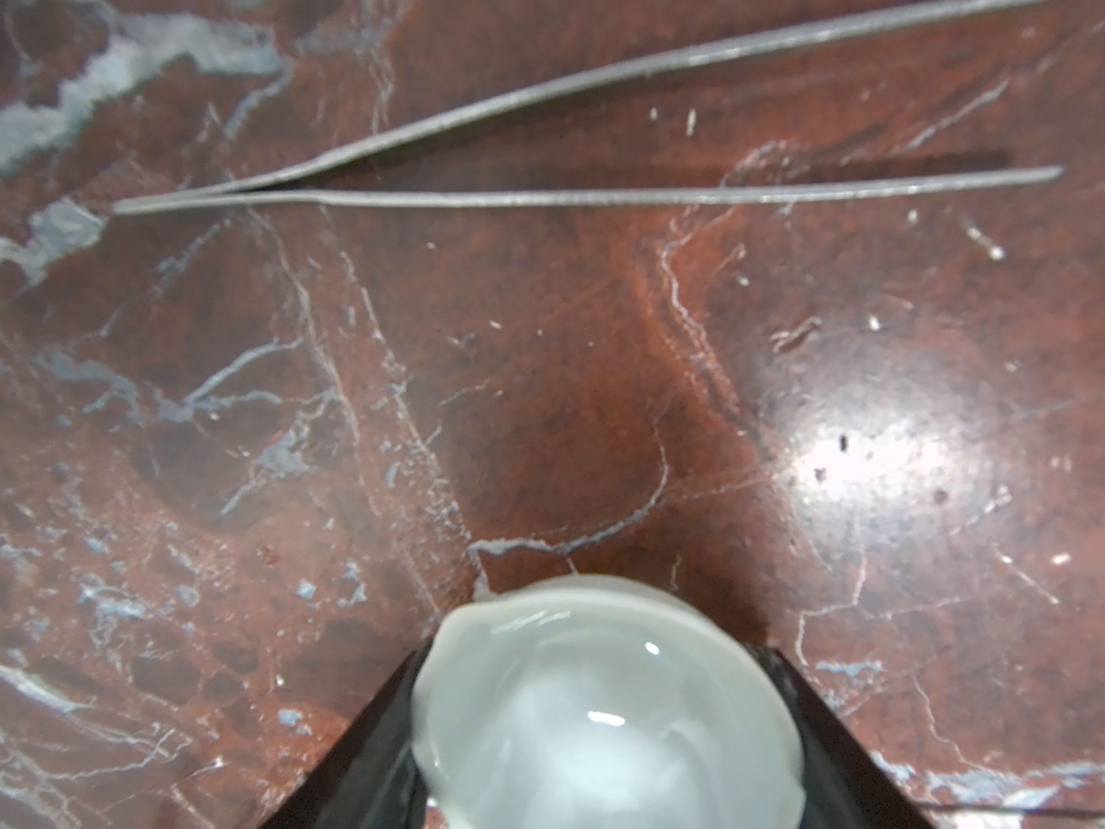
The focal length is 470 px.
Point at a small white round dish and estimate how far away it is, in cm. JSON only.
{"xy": [599, 715], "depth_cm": 7.9}
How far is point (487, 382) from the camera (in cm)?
8.5
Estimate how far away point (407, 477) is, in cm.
9.2
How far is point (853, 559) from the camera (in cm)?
8.9
